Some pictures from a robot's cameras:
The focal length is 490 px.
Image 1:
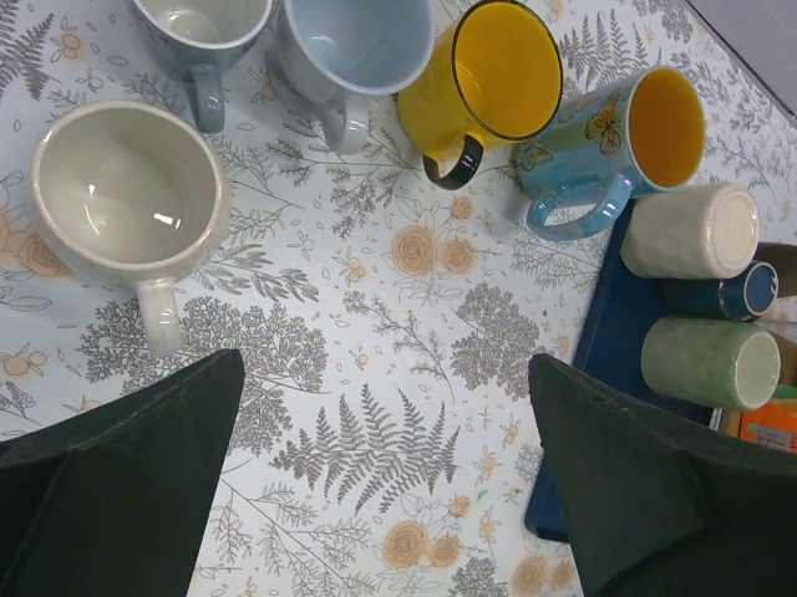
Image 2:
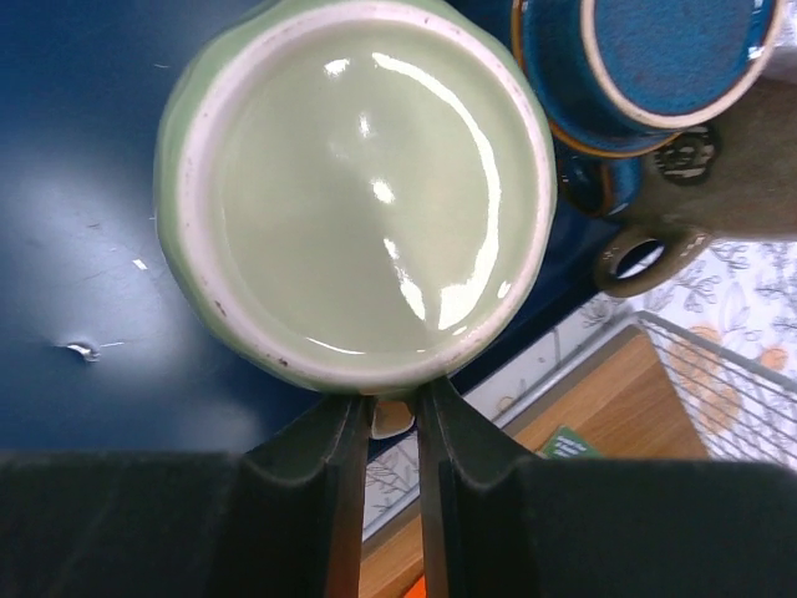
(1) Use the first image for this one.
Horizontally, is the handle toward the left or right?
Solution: left
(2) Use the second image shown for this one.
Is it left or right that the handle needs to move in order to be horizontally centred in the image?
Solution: left
